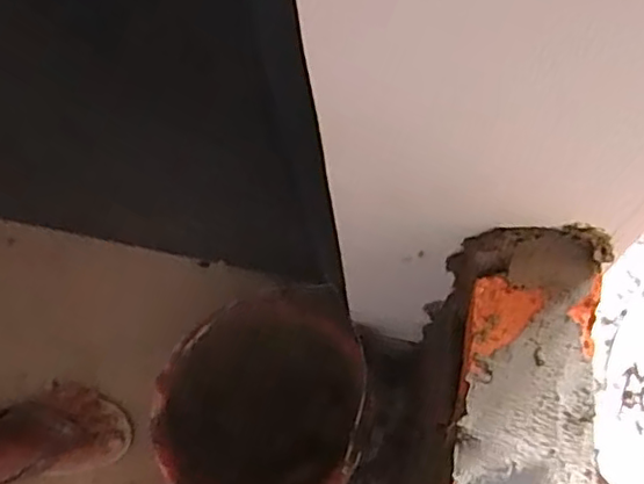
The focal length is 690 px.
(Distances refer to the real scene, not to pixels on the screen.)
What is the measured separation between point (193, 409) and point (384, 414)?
25.1 cm

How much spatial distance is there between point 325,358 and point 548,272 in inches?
16.49

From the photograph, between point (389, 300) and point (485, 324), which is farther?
point (389, 300)

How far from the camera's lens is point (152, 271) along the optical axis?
1.005 meters

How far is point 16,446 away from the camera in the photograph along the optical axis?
0.864m

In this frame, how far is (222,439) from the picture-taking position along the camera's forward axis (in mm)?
859

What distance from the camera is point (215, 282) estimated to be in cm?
100.2

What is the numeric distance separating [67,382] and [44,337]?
70 millimetres

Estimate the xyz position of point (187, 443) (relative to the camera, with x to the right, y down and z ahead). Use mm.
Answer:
(-167, 252, 865)

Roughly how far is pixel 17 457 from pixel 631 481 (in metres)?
0.767

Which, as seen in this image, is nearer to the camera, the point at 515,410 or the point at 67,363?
the point at 515,410

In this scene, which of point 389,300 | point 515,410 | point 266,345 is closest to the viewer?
point 515,410

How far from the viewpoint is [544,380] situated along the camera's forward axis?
407mm

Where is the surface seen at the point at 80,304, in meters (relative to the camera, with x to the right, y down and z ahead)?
(-0.334, 0.088, 0.979)

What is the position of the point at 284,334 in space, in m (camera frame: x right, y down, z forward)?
(-0.043, 0.110, 0.815)

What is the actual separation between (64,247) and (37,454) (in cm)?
29.4

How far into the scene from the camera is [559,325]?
0.419 metres

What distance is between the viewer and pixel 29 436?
2.853 ft

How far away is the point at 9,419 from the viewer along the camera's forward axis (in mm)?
872

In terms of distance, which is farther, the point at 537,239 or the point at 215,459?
the point at 215,459

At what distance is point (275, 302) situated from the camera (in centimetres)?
81.4

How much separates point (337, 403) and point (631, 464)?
39.2 cm

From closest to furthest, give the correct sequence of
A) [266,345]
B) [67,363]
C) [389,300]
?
1. [389,300]
2. [266,345]
3. [67,363]
